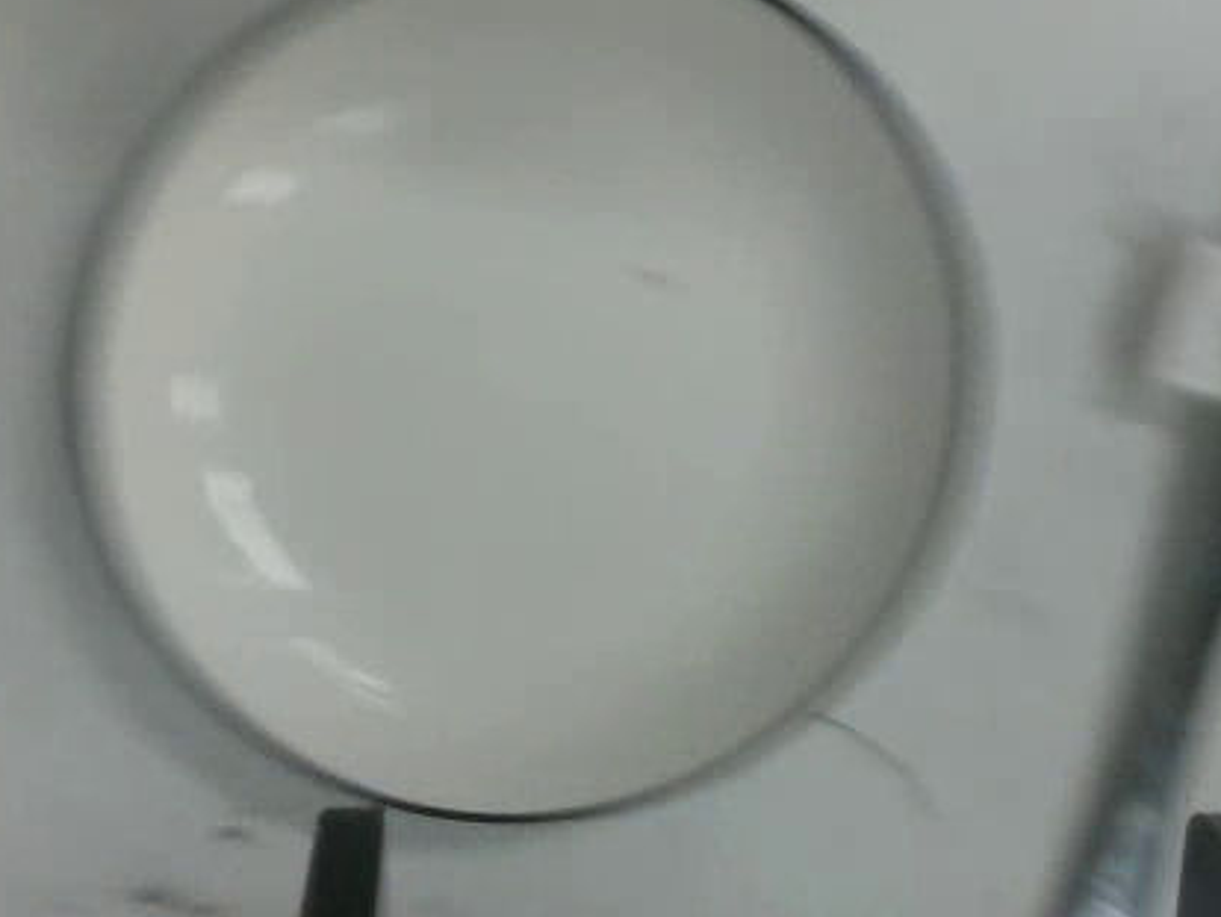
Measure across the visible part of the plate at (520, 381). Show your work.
Physical span ≈ 19.8 cm
Edge pixels: (75, 375), (968, 375)
Span in pixels = 968 − 75 = 893 px
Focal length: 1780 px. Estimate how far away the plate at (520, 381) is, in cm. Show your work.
Depth = focal length × physical span ÷ span in pixels = 1780 × 19.8 ÷ 893 = 39.5 cm
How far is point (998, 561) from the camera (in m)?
0.40
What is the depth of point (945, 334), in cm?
39.2
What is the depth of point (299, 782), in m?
0.40
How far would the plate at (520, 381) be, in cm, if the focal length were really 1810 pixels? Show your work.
Depth = focal length × physical span ÷ span in pixels = 1810 × 19.8 ÷ 893 = 40.1 cm
